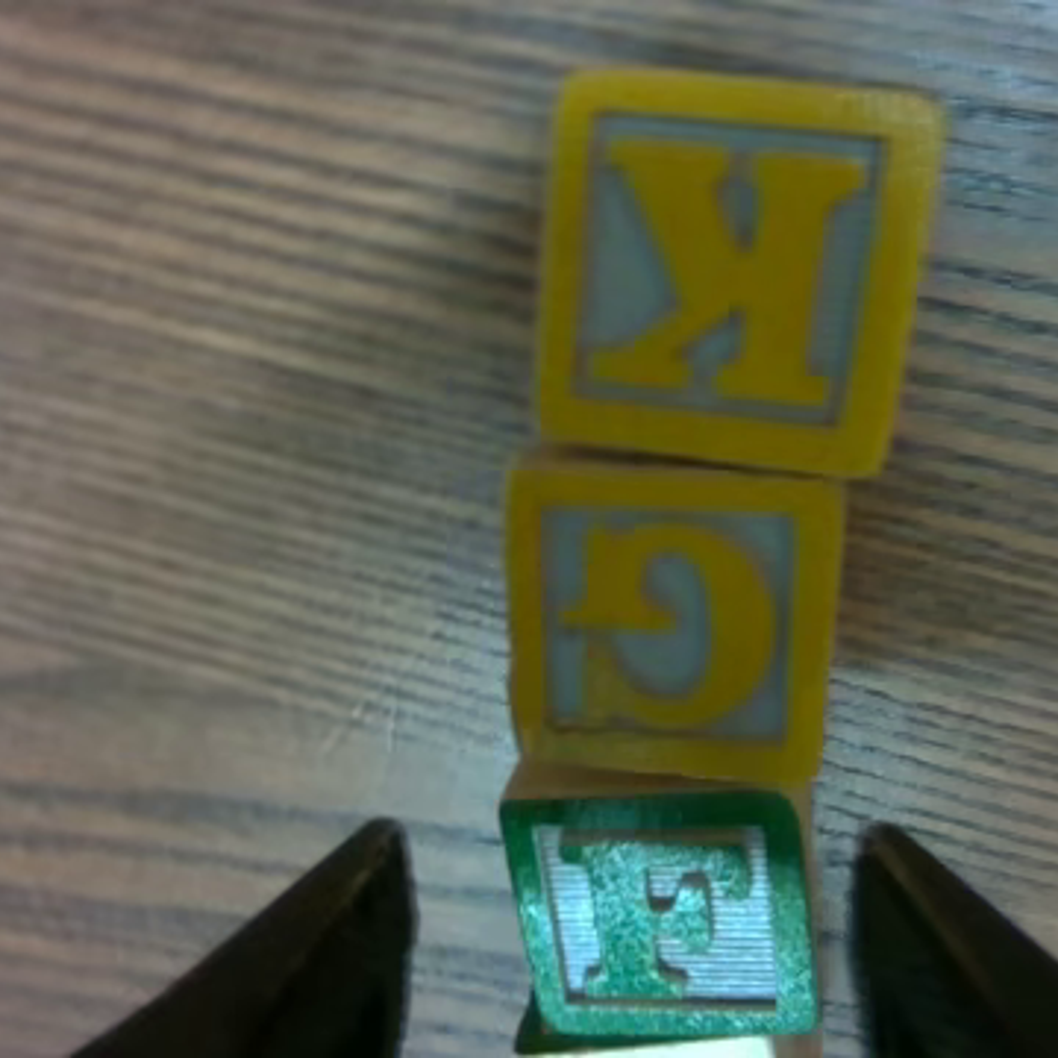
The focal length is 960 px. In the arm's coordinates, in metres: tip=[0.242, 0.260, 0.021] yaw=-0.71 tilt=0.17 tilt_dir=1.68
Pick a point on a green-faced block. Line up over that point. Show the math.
Green-faced block: pixel (656, 871)
Where the gripper would land: (624, 875)
Error right in the image ≈ 0.003 m
Error up in the image ≈ 0.003 m
Image right, in the arm's axes = (cos(yaw), sin(yaw)) = (cos(-0.71), sin(-0.71)) = (0.758, -0.652)
Image up, in the arm's axes = (-sin(yaw), cos(yaw)) = (0.652, 0.758)
Move = error right × image right + error up × image up = 0.003 × (0.758, -0.652) + 0.003 × (0.652, 0.758) = (0.004, 0.000) m
New position = tip + move = (0.242, 0.260) + (0.004, 0.000) = (0.246, 0.260) m
Length of the move = √(0.004² + 0.000²) = 0.004 m
Lined up to begin with (within 0.02 m)? 0.004 < 0.02, so yes
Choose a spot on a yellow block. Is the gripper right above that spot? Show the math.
Yellow block: pixel (742, 186)
Where the gripper would land: (624, 875)
Error right in the image ≈ 0.009 m
Error up in the image ≈ 0.065 m
Image right, in the arm's axes = (cos(yaw), sin(yaw)) = (cos(-0.71), sin(-0.71)) = (0.758, -0.652)
Image up, in the arm's axes = (-sin(yaw), cos(yaw)) = (0.652, 0.758)
Move = error right × image right + error up × image up = 0.009 × (0.758, -0.652) + 0.065 × (0.652, 0.758) = (0.049, 0.043) m
New position = tip + move = (0.242, 0.260) + (0.049, 0.043) = (0.291, 0.303) m
Length of the move = √(0.049² + 0.043²) = 0.065 m
Lined up (within 0.02 m)? 0.065 ≥ 0.02, so no
